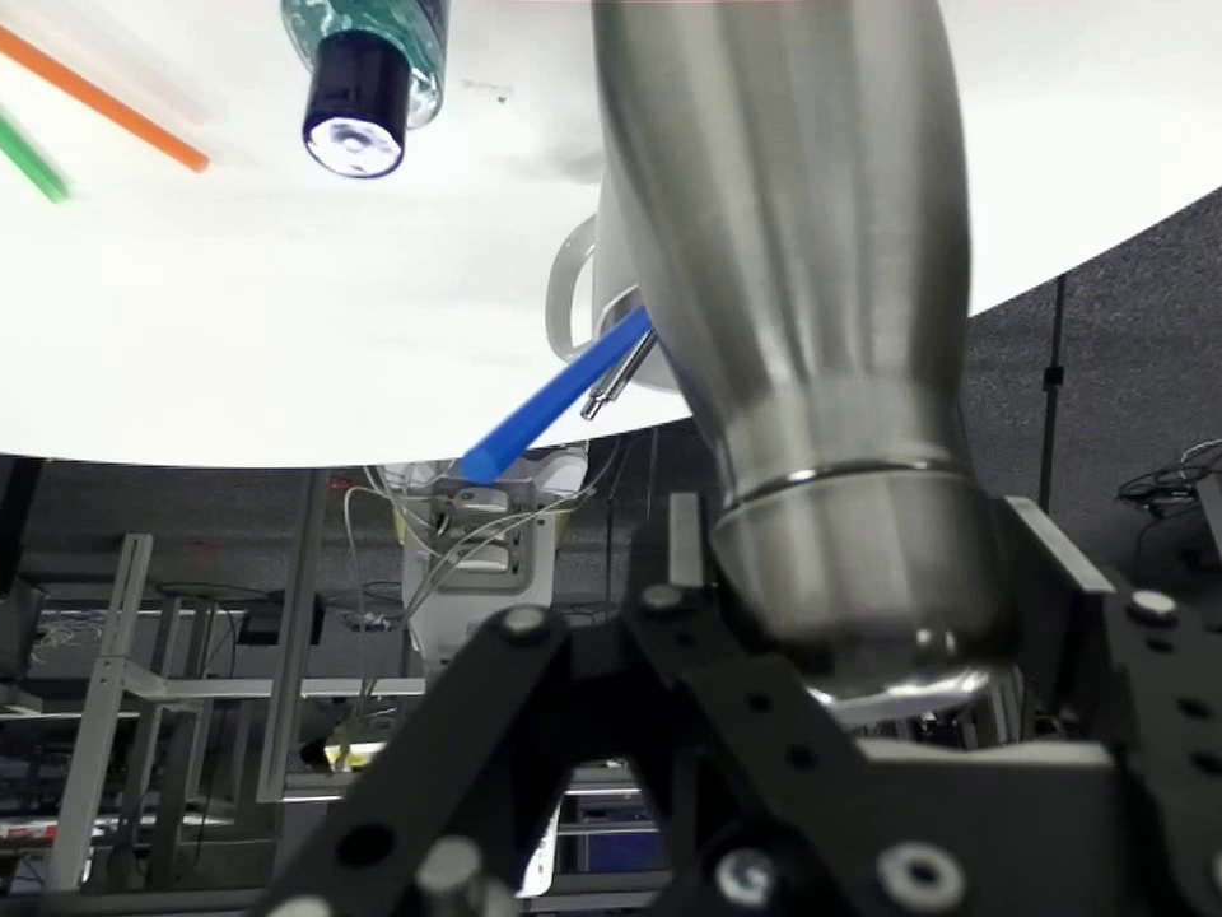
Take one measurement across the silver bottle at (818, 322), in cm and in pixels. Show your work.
True size ≈ 5.2 cm
Opposite edges: (659, 339), (967, 308)
Size in pixels = √((967 − 659)² + (339 − 308)²) = 310 px
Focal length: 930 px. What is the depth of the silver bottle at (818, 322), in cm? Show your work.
Distance from the camera = focal length × true size ÷ size in pixels = 930 × 5.2 ÷ 310 = 15.6 cm
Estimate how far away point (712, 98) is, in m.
0.15
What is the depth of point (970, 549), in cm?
14.0
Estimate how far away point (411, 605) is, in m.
2.71
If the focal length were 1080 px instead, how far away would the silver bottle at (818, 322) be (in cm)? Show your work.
Distance from the camera = focal length × true size ÷ size in pixels = 1080 × 5.2 ÷ 310 = 18.1 cm
